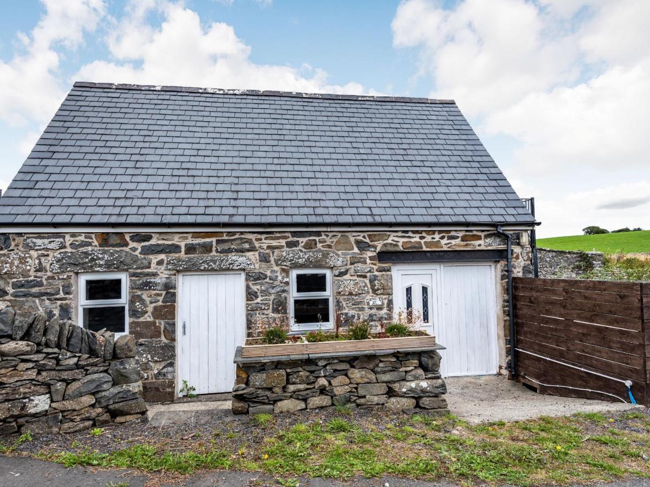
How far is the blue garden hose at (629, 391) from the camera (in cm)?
533.6
